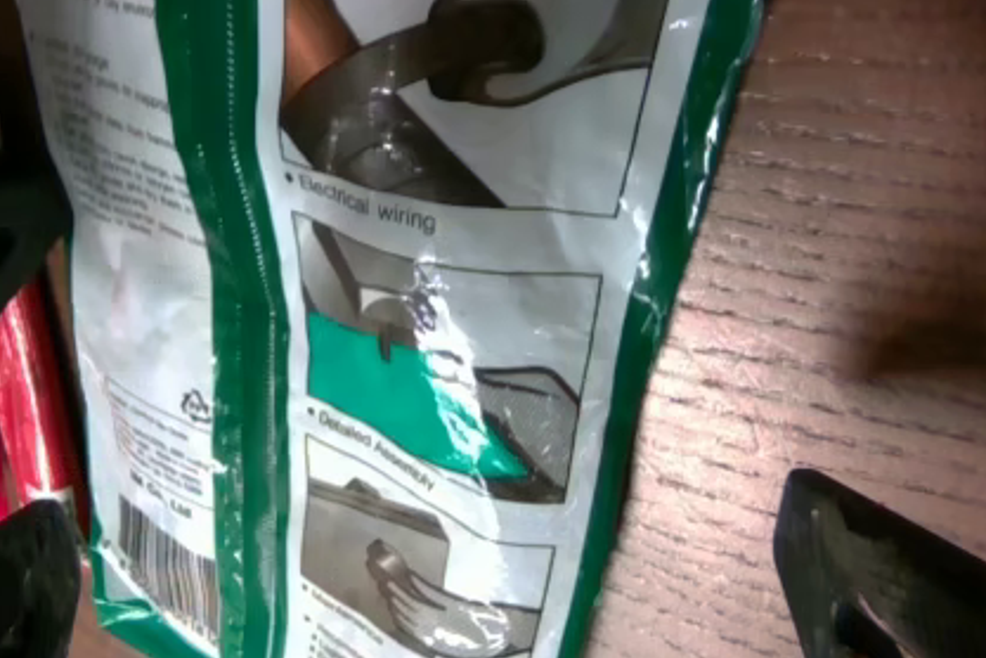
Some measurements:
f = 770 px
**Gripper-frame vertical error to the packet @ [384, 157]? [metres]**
0.038 metres up.

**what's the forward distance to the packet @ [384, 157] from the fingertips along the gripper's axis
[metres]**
0.044 metres.

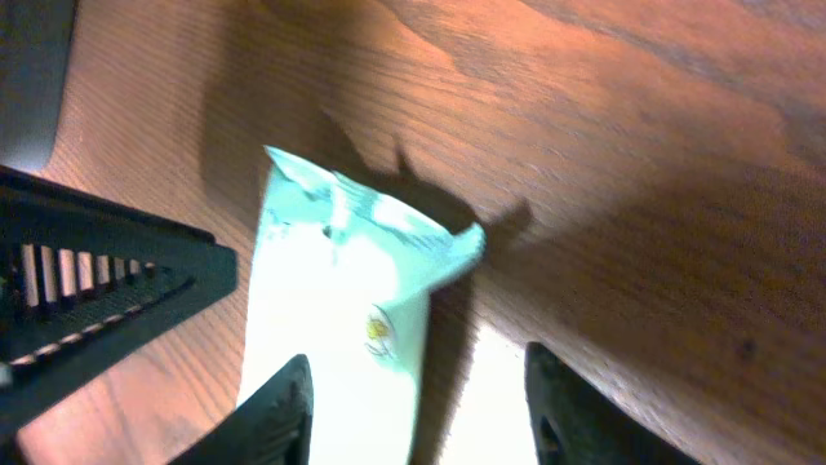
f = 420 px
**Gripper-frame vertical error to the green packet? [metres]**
0.017 metres up.

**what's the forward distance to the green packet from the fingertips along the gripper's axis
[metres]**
0.028 metres.

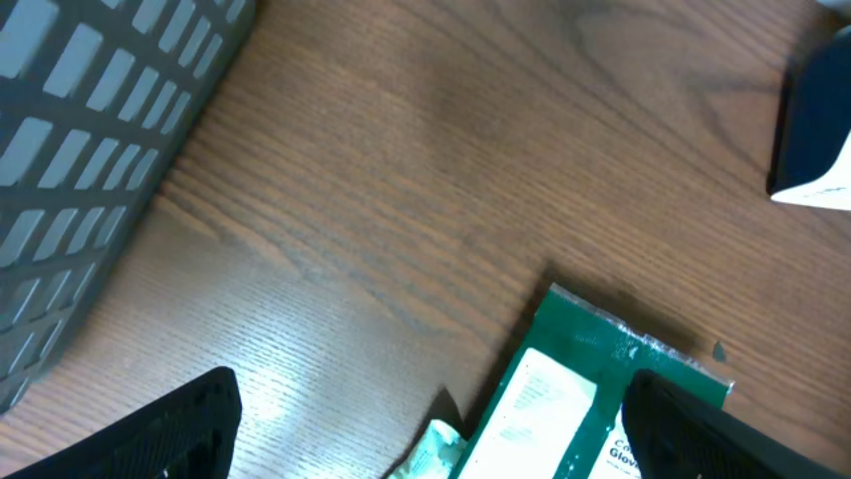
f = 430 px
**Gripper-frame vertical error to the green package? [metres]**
0.162 metres down.

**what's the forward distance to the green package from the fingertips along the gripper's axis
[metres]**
0.123 metres.

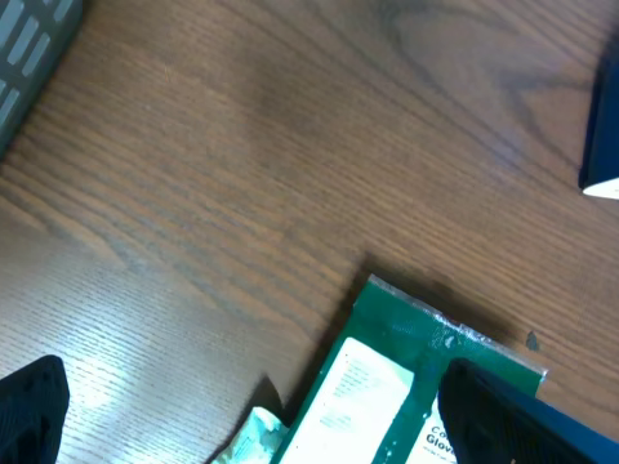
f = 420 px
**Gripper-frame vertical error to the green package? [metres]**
0.162 metres down.

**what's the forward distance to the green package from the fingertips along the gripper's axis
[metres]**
0.122 metres.

